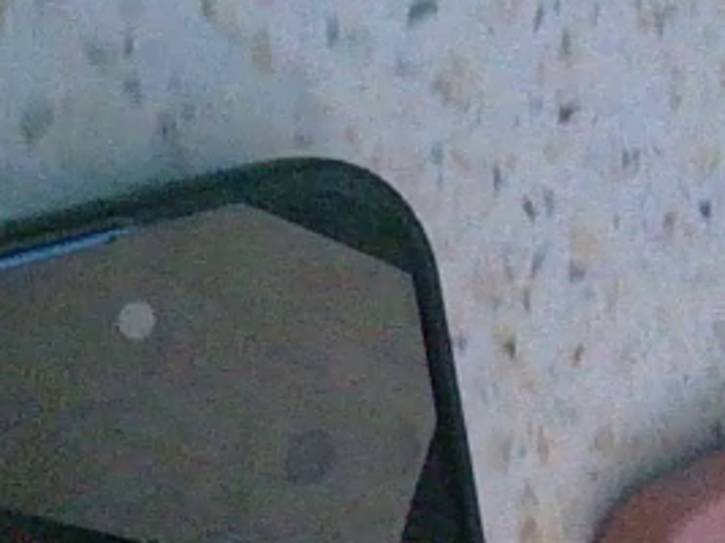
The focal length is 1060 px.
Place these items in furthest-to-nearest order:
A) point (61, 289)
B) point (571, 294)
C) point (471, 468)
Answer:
1. point (571, 294)
2. point (471, 468)
3. point (61, 289)

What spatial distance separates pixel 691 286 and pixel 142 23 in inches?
3.22

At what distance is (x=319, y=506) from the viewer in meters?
0.097

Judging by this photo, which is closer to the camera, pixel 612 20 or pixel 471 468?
pixel 471 468

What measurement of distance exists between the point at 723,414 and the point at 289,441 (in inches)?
3.02

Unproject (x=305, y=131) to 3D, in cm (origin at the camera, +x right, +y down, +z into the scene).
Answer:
(-0.6, -1.4, 10.6)

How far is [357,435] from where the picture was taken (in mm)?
99

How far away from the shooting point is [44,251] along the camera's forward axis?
0.081 metres

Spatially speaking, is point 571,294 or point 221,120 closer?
point 221,120

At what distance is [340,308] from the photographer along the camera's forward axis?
3.83 inches

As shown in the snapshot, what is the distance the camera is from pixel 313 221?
95 millimetres

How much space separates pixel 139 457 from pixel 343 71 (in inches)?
1.78

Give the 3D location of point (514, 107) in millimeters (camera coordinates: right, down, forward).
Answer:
(17, -18, 123)

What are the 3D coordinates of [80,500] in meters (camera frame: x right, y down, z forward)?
(-0.023, 0.019, 0.083)

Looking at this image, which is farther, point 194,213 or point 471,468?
point 471,468

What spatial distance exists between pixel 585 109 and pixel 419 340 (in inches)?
1.69

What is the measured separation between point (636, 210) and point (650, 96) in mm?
14

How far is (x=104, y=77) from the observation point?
0.307 ft

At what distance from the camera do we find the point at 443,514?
0.346 feet

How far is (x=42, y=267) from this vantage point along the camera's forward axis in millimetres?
81

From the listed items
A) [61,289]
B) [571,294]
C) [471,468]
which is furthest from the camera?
[571,294]

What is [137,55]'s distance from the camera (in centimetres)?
9.6

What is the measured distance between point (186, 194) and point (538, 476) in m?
0.060
